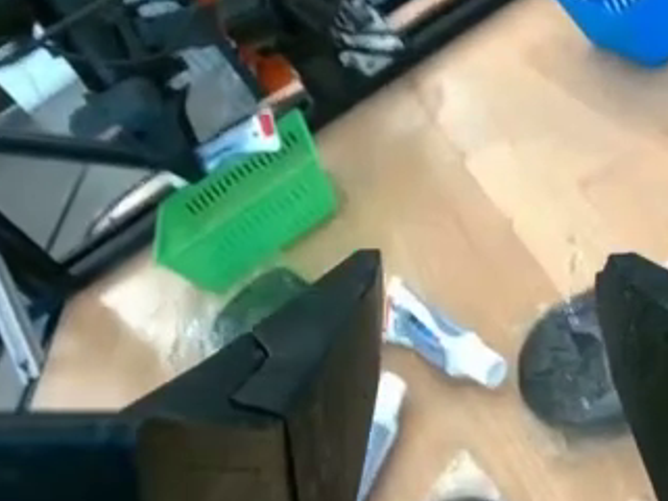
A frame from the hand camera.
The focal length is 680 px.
the green tray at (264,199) lateral side relative to the gripper: Left
approach-axis distance from the gripper tips to the small white tube at (449,345): 19.5 cm
remaining stroke from the fingertips to the green tray: 38.2 cm
wrist image vertical delta from the gripper's centerline to the small white tube at (449,345): 15.2 cm down
